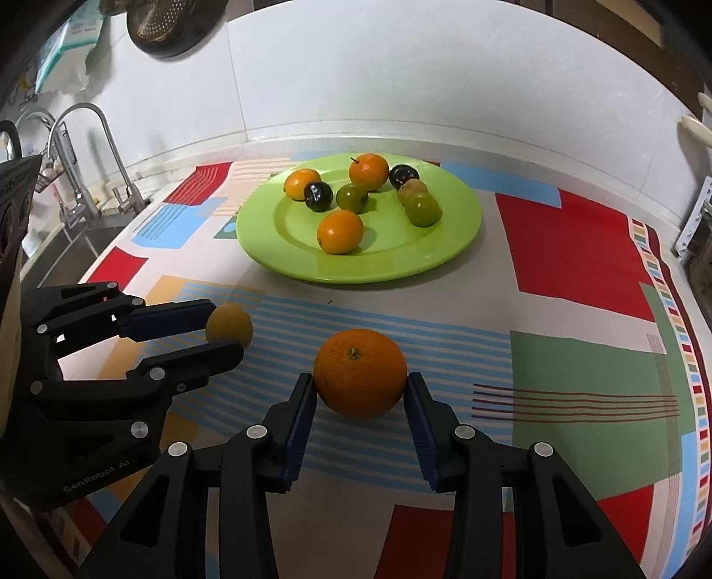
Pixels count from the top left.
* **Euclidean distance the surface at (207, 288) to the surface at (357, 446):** 6.5 in
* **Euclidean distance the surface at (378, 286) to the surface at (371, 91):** 9.8 in
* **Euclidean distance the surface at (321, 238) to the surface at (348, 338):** 3.9 in
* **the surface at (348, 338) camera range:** 4.5 in
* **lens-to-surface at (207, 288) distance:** 7.7 in
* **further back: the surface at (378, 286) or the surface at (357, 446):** the surface at (378, 286)
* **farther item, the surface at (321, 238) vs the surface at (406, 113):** the surface at (406, 113)
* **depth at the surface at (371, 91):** 9.9 in
